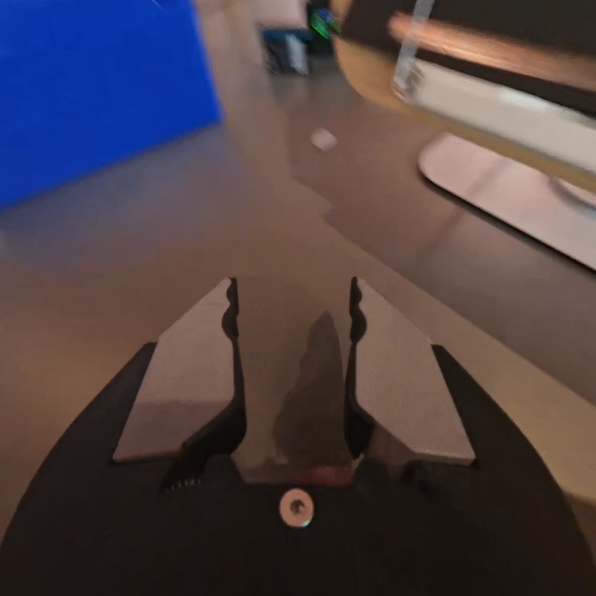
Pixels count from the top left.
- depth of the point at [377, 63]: 163 mm.
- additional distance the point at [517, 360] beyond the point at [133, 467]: 103 mm.
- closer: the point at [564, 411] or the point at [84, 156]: The point at [564, 411].
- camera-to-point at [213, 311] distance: 105 mm.
